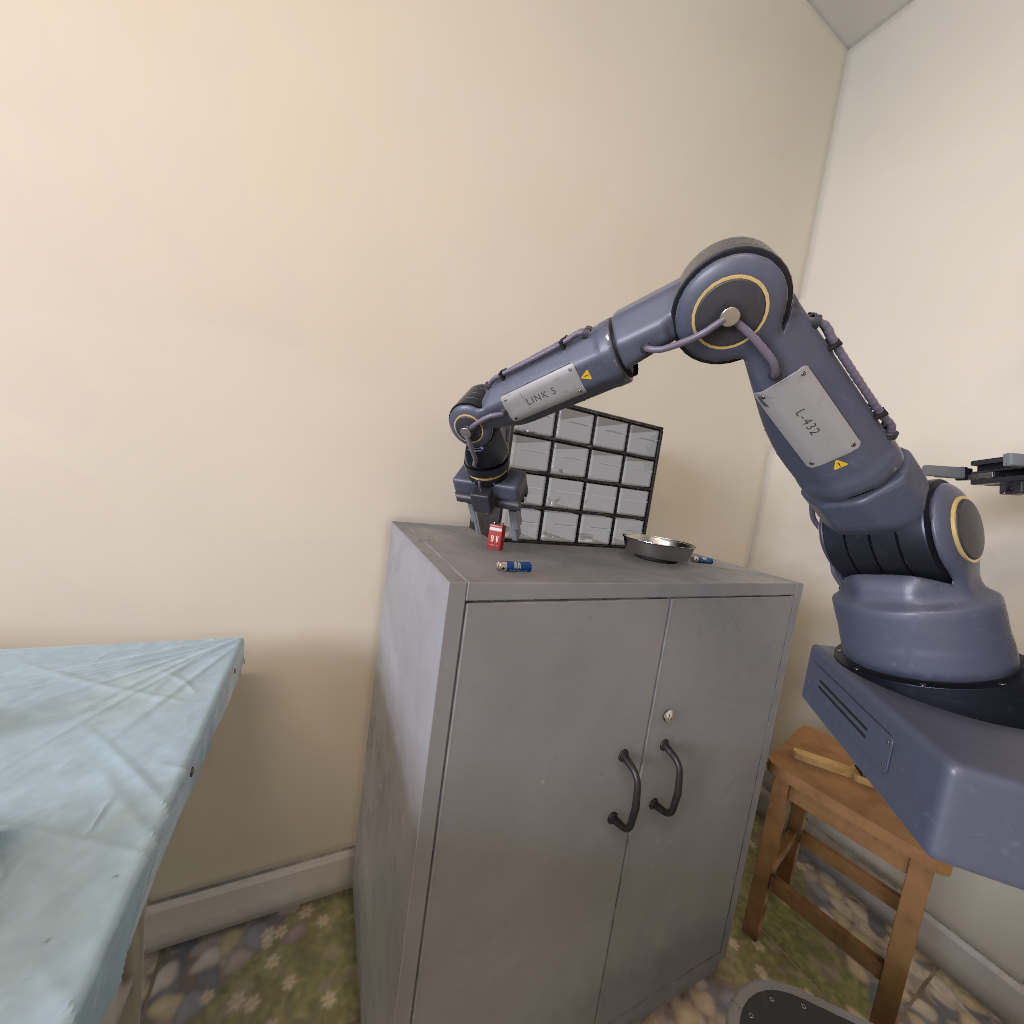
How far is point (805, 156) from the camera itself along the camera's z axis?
4.175 ft

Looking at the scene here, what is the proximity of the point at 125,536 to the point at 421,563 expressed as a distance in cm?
54.9

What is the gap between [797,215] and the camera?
4.251 feet

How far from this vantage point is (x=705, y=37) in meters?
1.04

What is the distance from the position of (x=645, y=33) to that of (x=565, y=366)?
3.944 ft

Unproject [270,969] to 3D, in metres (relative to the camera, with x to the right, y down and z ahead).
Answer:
(-0.480, 0.910, 0.764)

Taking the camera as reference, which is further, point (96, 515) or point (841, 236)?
point (841, 236)

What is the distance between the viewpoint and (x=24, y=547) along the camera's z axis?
0.62 meters

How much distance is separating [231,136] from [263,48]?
162mm

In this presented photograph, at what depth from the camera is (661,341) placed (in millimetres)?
371

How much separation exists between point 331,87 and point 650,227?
2.588 feet

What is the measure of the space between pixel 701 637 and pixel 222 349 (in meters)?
0.99

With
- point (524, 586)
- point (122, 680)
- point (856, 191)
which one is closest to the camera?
point (524, 586)

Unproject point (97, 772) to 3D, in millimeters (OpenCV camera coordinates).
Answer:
(-419, 263, 389)

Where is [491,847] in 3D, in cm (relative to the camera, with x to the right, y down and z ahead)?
(-2.8, 46.5, 53.3)

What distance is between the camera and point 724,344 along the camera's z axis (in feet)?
1.14

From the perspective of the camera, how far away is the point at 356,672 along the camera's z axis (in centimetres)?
87.6

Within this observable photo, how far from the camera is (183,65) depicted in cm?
62.2

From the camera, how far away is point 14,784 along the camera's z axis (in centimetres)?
36.4

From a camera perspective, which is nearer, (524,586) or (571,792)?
(524,586)

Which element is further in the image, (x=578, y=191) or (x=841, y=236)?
(x=841, y=236)

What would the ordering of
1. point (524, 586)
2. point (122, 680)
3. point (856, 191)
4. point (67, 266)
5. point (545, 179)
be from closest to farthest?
point (524, 586)
point (122, 680)
point (67, 266)
point (545, 179)
point (856, 191)

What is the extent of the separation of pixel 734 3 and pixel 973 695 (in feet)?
5.71
